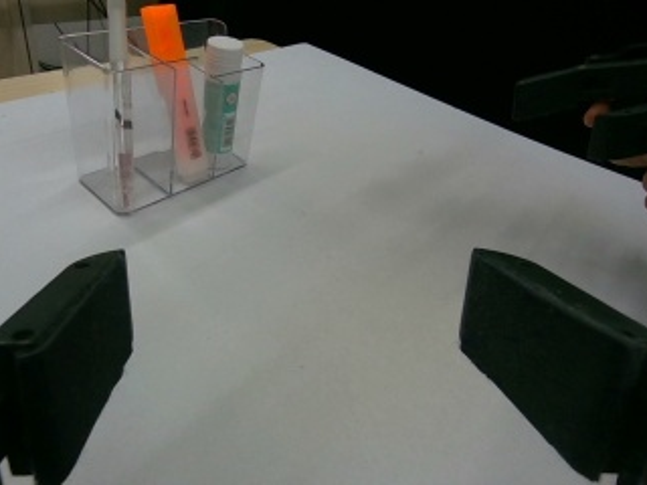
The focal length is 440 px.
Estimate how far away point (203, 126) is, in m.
0.307
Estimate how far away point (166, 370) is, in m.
0.220
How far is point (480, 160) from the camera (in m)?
0.459
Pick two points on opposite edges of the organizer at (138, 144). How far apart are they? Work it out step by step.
True span ≈ 13.4 cm
Opposite edges: (71, 126), (256, 106)
Span in pixels = √((256 − 71)² + (126 − 106)²) = 186 px
